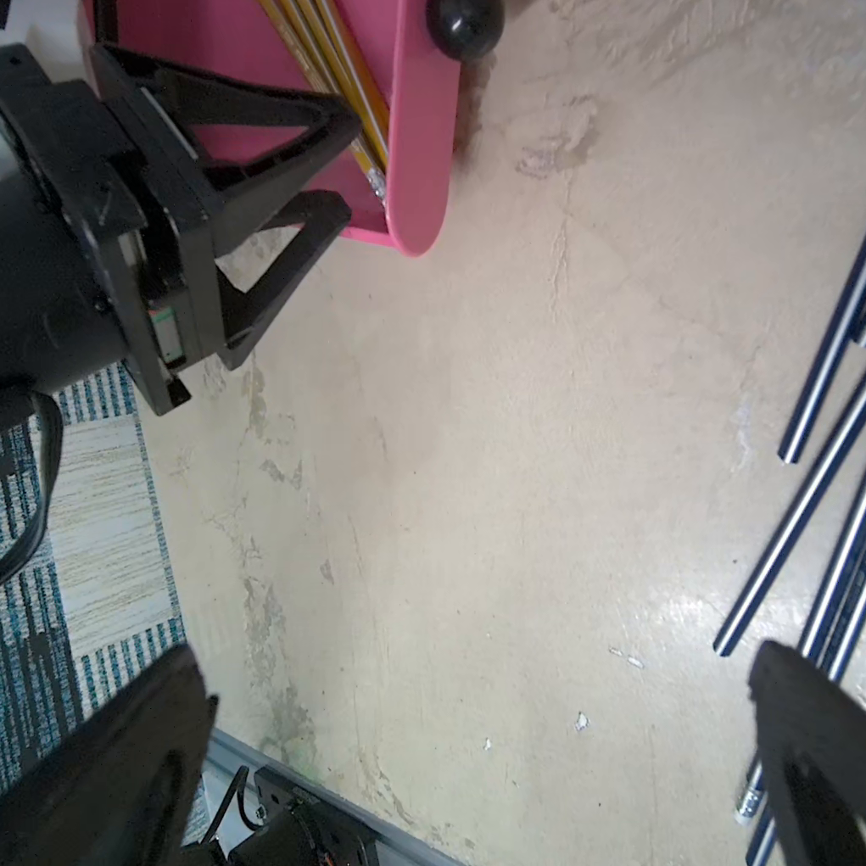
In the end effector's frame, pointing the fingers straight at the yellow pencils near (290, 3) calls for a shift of 9.1 centimetres to the left and 10.7 centimetres up.
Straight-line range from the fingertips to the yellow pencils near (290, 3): 28.7 centimetres.
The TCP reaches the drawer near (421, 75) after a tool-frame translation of 2.4 centimetres to the left, 8.0 centimetres up and 19.1 centimetres forward.
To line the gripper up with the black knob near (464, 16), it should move 0.7 centimetres to the left and 9.9 centimetres up.
